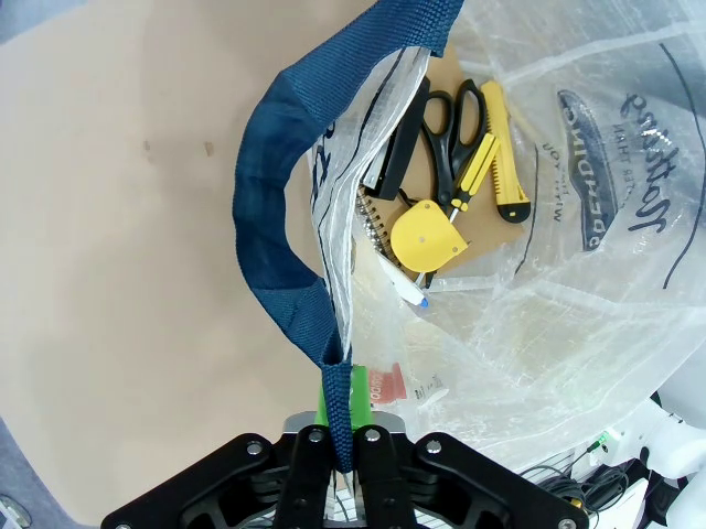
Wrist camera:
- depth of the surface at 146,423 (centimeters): 37.2
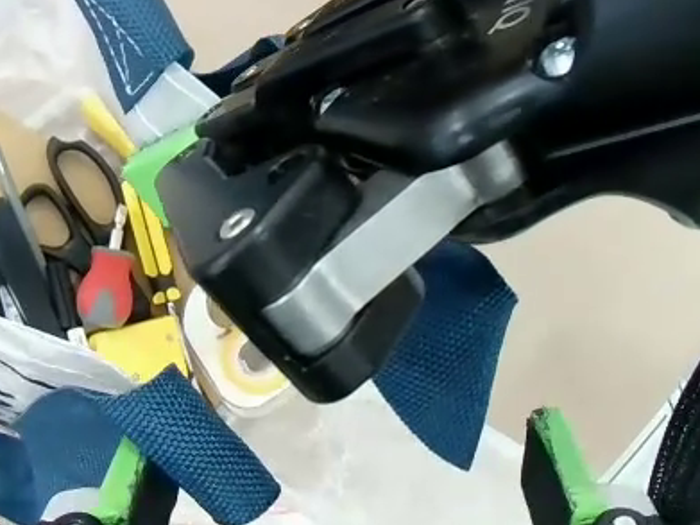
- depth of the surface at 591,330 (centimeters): 55.7
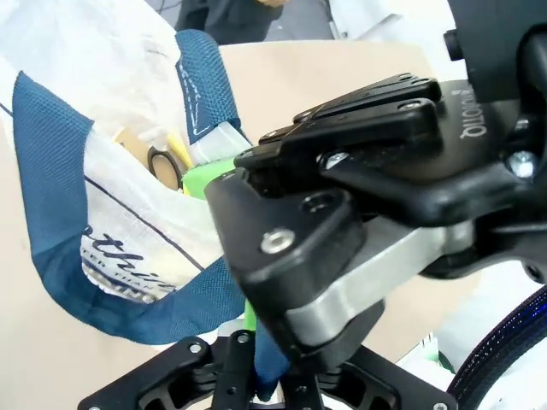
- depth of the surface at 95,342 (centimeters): 30.9
